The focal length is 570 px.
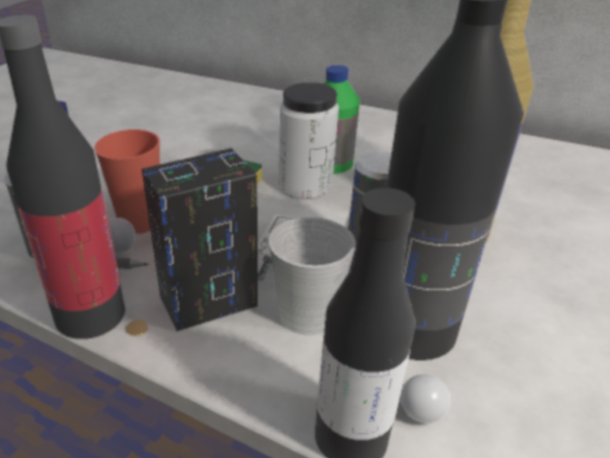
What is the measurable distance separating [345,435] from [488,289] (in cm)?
28.3

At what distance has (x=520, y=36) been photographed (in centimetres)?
58.7

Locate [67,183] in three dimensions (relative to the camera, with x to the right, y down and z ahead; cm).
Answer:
(-19.7, -3.8, 45.3)

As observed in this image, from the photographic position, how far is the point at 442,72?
0.42 metres

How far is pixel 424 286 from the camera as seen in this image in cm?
50.3

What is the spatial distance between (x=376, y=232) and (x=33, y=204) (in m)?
0.29

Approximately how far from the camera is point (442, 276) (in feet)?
1.63

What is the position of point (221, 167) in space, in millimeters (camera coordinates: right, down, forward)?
(-77, -56, 518)

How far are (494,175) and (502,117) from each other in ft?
0.15

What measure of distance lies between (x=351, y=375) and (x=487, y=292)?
0.30m

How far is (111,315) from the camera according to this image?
55.3cm

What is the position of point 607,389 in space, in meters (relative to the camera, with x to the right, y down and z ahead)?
(0.262, 0.142, 0.542)

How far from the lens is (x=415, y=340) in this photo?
54.0 centimetres

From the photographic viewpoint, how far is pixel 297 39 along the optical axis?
106.6 centimetres

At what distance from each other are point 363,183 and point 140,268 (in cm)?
27.1

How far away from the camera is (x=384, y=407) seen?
16.37 inches

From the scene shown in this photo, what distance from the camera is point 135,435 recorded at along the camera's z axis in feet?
3.77
